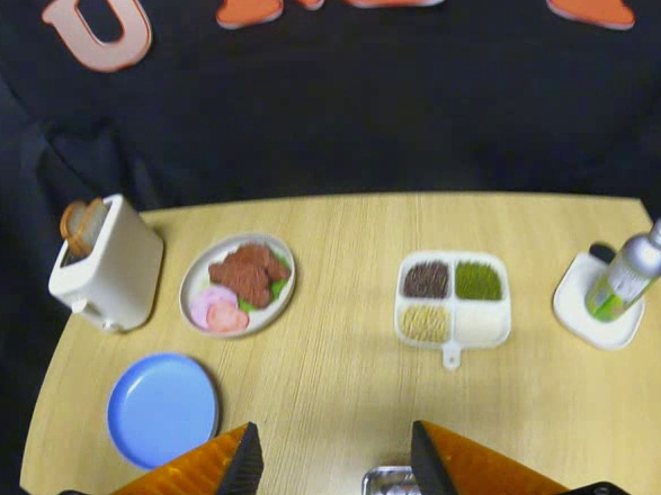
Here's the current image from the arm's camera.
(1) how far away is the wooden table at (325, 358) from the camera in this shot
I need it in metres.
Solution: ~0.439 m
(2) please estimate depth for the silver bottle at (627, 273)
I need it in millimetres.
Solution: ~312 mm
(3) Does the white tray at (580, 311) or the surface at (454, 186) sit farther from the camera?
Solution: the surface at (454, 186)
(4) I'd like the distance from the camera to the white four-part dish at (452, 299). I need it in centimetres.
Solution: ~45.4 cm
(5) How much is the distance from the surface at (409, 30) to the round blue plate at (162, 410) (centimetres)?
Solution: ~70.1 cm
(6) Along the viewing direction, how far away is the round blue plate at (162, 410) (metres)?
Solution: ~0.415 m
